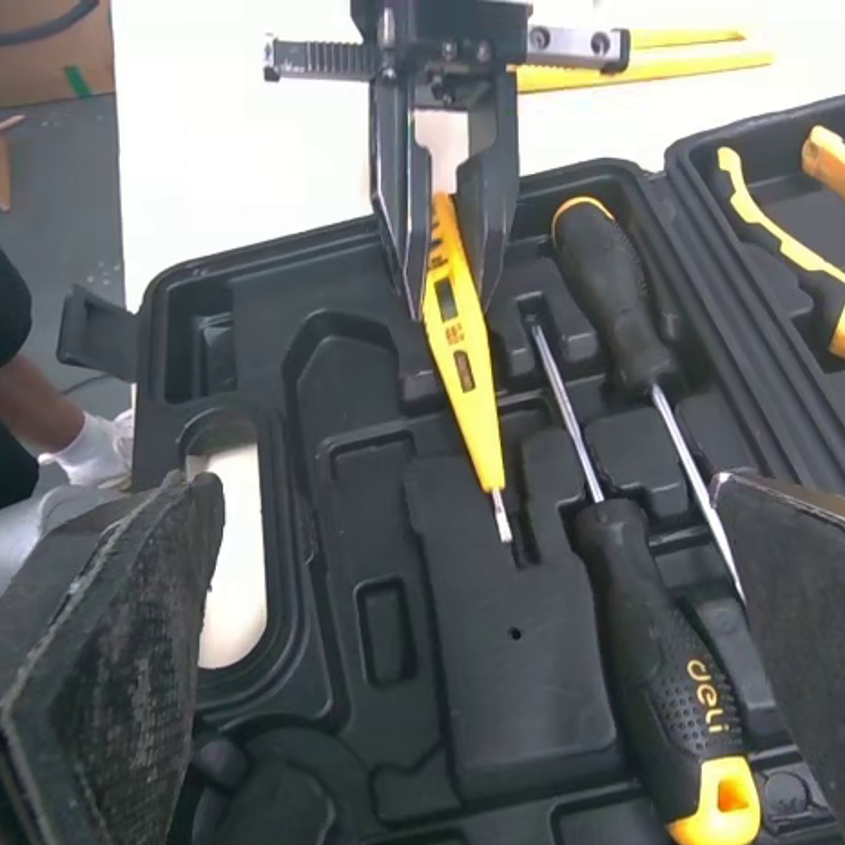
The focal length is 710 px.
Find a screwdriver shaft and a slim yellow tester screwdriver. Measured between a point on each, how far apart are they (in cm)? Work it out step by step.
Screwdriver shaft: at (537, 330), depth ≈ 24.0 cm
Slim yellow tester screwdriver: at (452, 312), depth ≈ 23.4 cm
Offset in the image plane ≈ 2.9 cm
Depth offset = 24.0 - 23.4 = 0.6 cm
Distance = √(offset in the image plane² + depth offset²) = √(2.9² + 0.6²) = 3.0 cm
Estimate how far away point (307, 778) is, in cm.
17.5
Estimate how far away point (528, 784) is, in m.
0.17
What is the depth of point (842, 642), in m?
0.07
